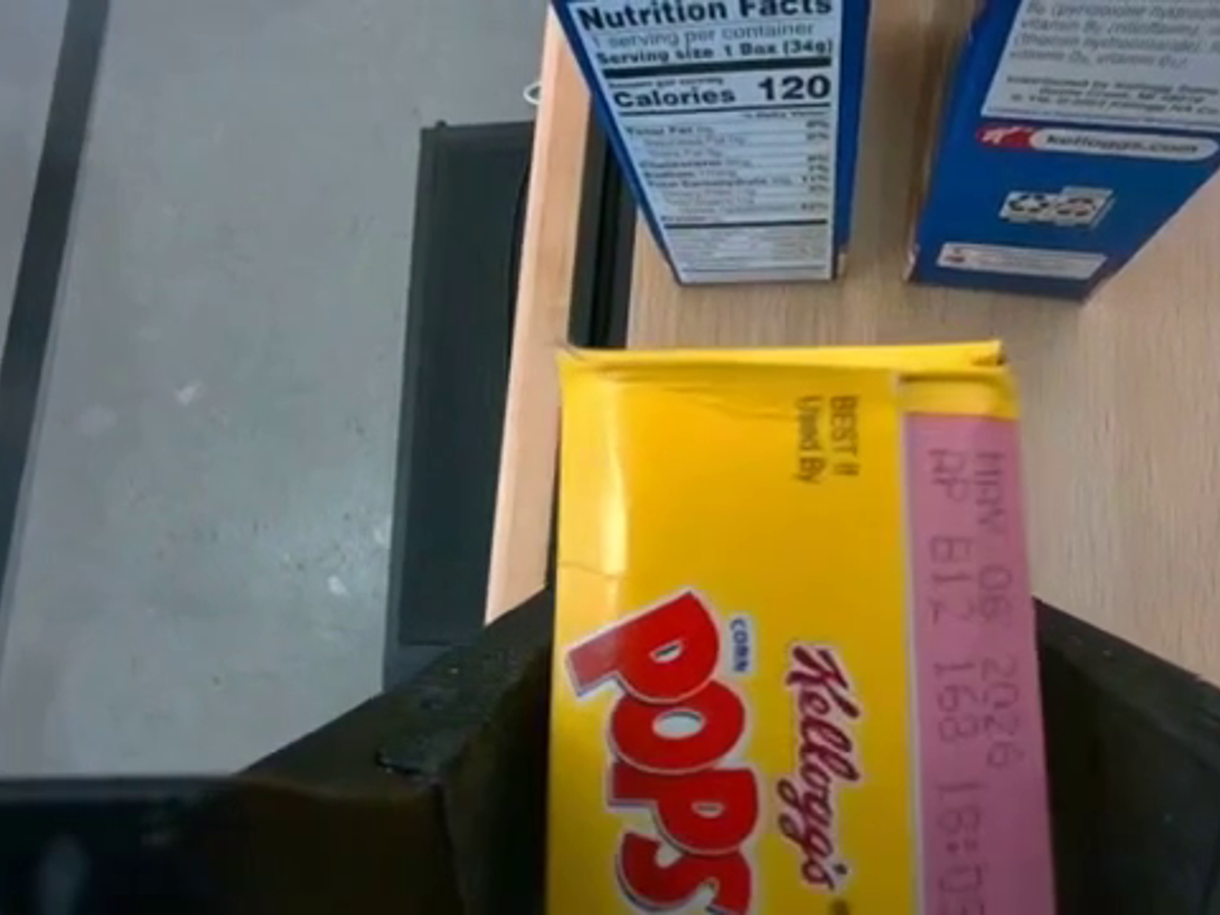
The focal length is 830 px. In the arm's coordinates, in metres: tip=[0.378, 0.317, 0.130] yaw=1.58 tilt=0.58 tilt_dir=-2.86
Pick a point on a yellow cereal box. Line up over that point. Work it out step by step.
Yellow cereal box: pixel (789, 664)
Spot straight below the gripper: (779, 609)
Error right in the picture ≈ 0.004 m
Error up in the picture ≈ -0.006 m
Picture right, in the arm's axes = (cos(yaw), sin(yaw)) = (cos(1.58), sin(1.58)) = (-0.009, 1.000)
Picture up, in the arm's axes = (-sin(yaw), cos(yaw)) = (-1.000, -0.009)
Move = error right · picture right + error up · picture up = 0.004 · (-0.009, 1.000) + (-0.006) · (-1.000, -0.009) = (0.006, 0.004) m
Target = tip + move = (0.378, 0.317) + (0.006, 0.004) = (0.384, 0.321) m
Length of the move = √(0.006² + 0.004²) = 0.007 m
Lined up before the move (within 0.02 m)? 0.007 < 0.02, so yes
